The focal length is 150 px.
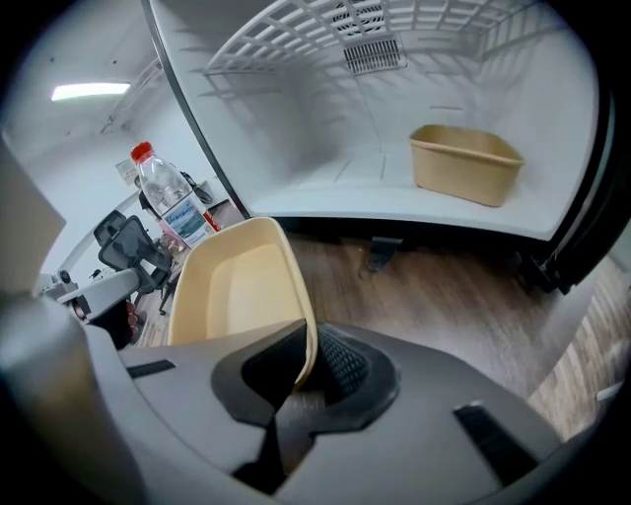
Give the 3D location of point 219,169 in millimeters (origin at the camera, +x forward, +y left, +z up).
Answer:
(173, 130, 111)

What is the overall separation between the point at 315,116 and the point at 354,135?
0.296 ft

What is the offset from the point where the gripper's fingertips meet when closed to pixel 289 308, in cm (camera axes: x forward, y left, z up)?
(2.6, 1.5, -0.2)

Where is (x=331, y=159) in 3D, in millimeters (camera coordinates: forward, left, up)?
(280, -39, 186)

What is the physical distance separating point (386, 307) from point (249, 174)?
0.811ft

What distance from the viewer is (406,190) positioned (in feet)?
0.45

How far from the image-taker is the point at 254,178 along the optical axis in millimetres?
211

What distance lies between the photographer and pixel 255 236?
0.17 meters

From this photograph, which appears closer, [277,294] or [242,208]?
[277,294]

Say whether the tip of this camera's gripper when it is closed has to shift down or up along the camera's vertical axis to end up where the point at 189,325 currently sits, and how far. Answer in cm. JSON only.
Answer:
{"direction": "down", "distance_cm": 3.0}

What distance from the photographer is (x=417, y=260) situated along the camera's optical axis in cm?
13.9

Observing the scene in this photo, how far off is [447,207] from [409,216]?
0.124ft

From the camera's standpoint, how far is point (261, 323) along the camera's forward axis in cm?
13.2

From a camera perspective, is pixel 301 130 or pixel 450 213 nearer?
pixel 450 213

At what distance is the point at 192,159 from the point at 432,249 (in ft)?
13.35

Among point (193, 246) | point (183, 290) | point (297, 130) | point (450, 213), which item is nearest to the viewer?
point (450, 213)

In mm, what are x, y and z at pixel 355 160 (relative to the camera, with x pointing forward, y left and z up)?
(241, -77, 160)

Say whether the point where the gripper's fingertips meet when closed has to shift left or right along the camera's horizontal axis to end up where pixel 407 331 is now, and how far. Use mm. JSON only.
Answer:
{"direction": "right", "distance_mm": 87}

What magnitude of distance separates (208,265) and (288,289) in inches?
4.24

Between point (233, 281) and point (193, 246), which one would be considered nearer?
point (233, 281)

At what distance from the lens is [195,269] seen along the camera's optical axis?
0.487 ft

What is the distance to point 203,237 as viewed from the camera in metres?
0.20

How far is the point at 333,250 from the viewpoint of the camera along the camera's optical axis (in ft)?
0.62

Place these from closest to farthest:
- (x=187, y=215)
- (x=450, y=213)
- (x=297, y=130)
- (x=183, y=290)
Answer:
(x=450, y=213) < (x=183, y=290) < (x=187, y=215) < (x=297, y=130)

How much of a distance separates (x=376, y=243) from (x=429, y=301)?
77 millimetres

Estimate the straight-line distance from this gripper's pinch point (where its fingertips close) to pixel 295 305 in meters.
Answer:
0.03

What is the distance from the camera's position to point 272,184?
0.787 feet
